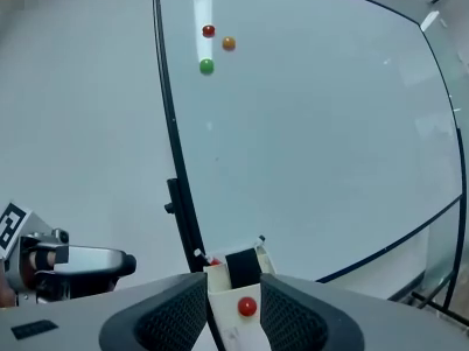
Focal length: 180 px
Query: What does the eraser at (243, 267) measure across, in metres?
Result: approx. 0.050 m
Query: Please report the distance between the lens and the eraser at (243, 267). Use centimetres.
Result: approx. 27.5 cm
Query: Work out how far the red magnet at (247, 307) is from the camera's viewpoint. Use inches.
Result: approx. 9.5 in
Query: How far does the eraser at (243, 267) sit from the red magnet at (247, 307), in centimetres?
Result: approx. 6.3 cm
